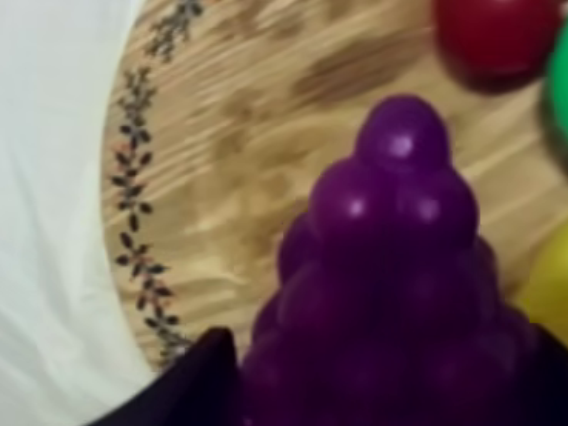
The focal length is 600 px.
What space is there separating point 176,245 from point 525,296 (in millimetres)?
167

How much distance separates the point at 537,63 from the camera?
0.654 feet

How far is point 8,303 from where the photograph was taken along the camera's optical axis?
360 millimetres

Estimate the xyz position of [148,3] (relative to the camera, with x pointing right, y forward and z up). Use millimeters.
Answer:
(-71, 287, 107)

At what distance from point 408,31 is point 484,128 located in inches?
2.10

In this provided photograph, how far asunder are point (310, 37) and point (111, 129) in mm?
114

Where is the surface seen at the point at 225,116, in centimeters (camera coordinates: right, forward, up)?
(-2.8, 28.0, 4.6)

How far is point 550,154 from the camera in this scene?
22.1cm

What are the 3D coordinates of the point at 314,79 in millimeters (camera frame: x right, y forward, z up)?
(13, 262, 60)

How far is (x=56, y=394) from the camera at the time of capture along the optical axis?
345mm

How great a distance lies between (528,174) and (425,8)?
84 mm

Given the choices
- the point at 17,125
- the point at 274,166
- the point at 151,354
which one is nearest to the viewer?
the point at 274,166

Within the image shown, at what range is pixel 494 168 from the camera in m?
0.23

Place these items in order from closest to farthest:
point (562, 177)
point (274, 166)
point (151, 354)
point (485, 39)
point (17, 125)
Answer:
point (485, 39)
point (562, 177)
point (274, 166)
point (151, 354)
point (17, 125)

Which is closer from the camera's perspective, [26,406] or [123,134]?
[123,134]

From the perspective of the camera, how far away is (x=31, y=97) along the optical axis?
1.134 feet

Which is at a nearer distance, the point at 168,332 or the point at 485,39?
the point at 485,39

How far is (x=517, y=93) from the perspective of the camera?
22.5cm

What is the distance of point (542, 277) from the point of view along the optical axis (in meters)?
0.20

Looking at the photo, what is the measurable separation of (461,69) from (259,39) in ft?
0.31

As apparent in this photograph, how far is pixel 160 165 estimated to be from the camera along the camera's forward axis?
29.2cm

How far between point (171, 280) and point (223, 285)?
0.03m

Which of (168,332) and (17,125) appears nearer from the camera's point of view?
(168,332)
